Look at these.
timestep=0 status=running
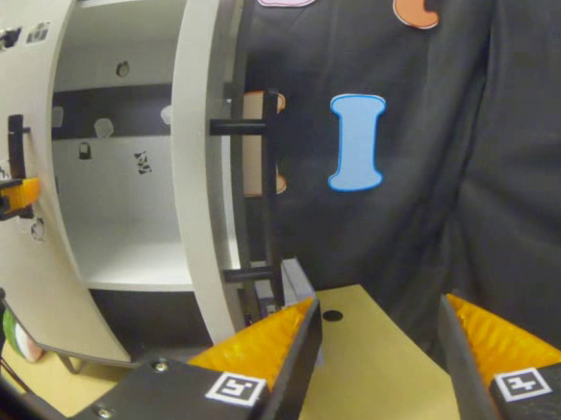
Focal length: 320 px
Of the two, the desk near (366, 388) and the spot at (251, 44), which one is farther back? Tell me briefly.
The spot at (251, 44) is further.

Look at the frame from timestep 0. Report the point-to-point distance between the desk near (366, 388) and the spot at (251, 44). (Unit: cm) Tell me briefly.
97.8 centimeters

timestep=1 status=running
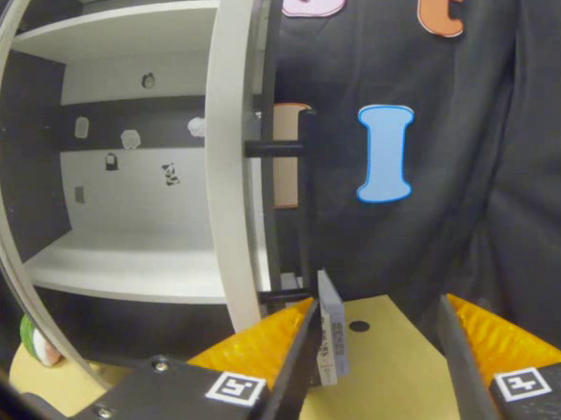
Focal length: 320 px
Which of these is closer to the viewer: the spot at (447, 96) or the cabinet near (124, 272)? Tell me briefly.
The cabinet near (124, 272).

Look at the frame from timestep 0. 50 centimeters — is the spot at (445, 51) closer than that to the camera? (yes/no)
no

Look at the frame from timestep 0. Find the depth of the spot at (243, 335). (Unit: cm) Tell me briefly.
About 12.0 centimeters.

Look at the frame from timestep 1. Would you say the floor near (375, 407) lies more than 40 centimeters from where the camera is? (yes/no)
yes

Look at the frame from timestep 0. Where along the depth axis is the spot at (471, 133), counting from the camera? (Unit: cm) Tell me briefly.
About 73.8 centimeters from the camera.

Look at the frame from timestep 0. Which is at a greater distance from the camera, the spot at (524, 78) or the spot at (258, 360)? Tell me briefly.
I'd go with the spot at (524, 78).

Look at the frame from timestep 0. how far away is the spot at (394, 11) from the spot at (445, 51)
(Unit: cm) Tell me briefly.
Approximately 20.3 centimeters.

